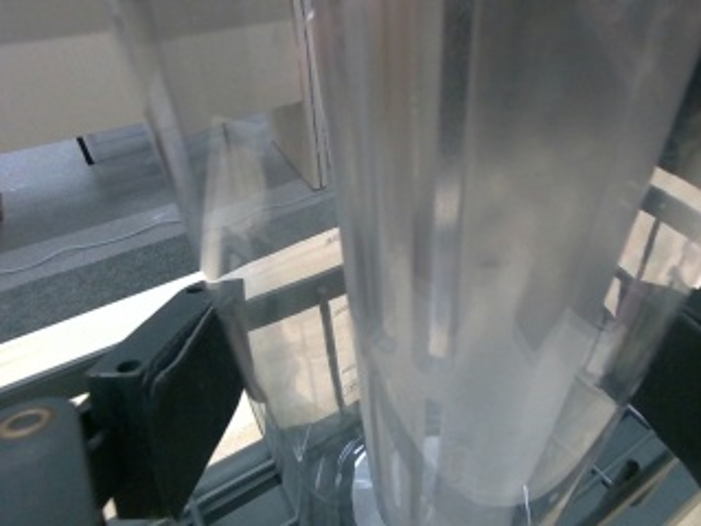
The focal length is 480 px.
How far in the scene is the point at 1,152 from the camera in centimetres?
131.1

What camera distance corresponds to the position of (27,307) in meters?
1.35

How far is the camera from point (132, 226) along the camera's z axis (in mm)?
1633

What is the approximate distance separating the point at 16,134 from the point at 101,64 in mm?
286

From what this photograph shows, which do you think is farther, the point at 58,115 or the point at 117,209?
the point at 117,209

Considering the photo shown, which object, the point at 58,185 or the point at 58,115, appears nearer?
the point at 58,115

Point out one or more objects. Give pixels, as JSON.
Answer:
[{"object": "clear plastic cup", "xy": [498, 253]}]

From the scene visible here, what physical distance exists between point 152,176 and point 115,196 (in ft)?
0.54

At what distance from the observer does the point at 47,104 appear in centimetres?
128.6

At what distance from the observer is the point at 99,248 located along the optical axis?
5.060ft

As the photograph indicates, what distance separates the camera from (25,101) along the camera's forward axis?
126.7 cm

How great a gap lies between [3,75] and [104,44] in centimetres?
23.7

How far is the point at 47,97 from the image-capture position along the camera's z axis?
1.28 meters

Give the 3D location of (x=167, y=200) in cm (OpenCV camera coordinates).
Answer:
(-64.1, -22.0, 174.3)

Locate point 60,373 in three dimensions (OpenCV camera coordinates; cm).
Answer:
(-5.8, 2.2, 10.0)

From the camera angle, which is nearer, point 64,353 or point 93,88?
point 64,353

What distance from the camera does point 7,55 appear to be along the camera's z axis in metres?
1.20

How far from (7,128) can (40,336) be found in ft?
4.22
